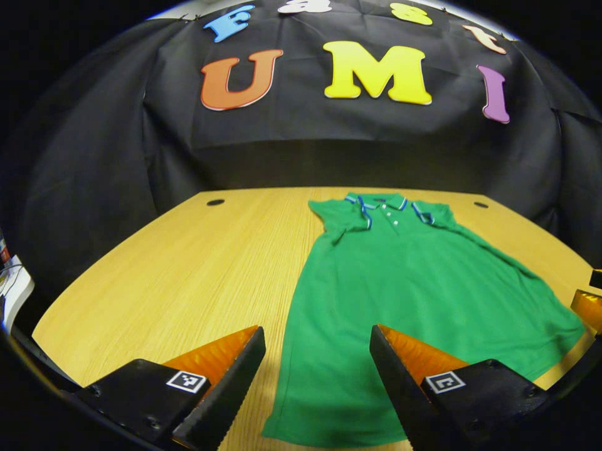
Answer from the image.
Prompt: How far does pixel (439, 159) sit from the shirt located at (405, 294) (m)? No need to be exact.
Response: 0.57

Prompt: depth from camera for pixel (286, 160)
In m, please. No need to be exact.
Response: 0.60

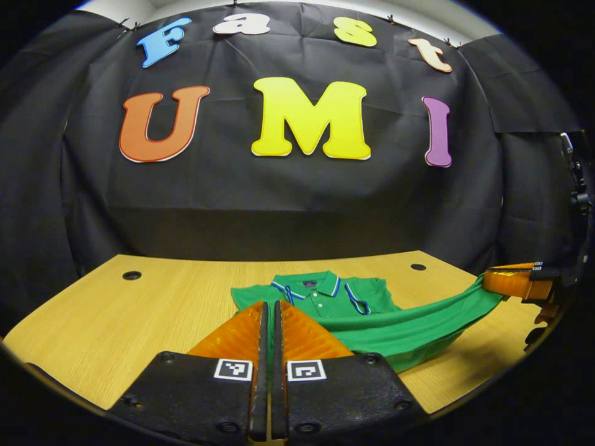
Prompt: How far does pixel (270, 105) sit from the table located at (126, 322) (m)? No need to be exact.
Response: 0.71

Prompt: depth from camera for pixel (356, 164)
In m, please. No need to be exact.
Response: 0.57

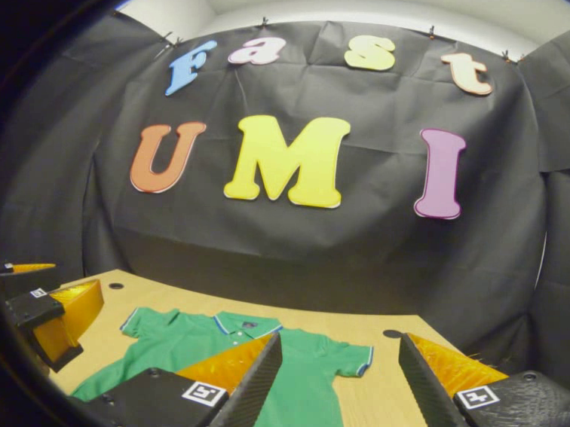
Prompt: How far does the sleeve located at (350, 358) sit from the bare table located at (388, 406) (m)? No need to be exact.
Response: 0.16

Prompt: depth from camera for pixel (442, 194)
In m, please. No need to be exact.
Response: 0.57

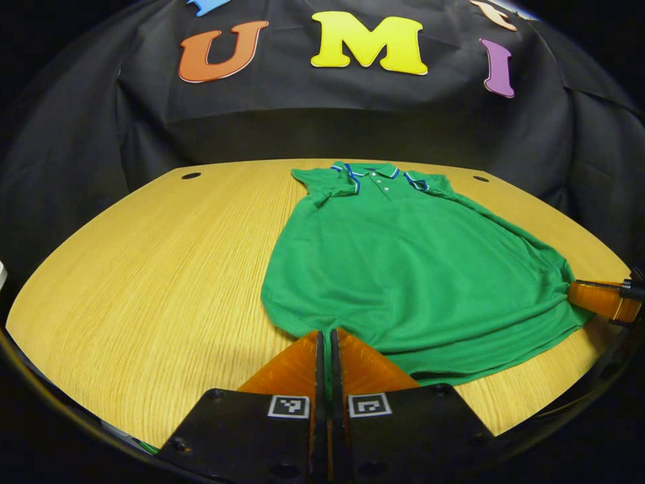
Prompt: How far does the wooden table located at (150, 269) sit from the green polo shirt located at (412, 262) (m)? No need to be exact.
Response: 0.29

Prompt: depth from camera for pixel (179, 275)
In m, please. No need to be exact.
Response: 0.19

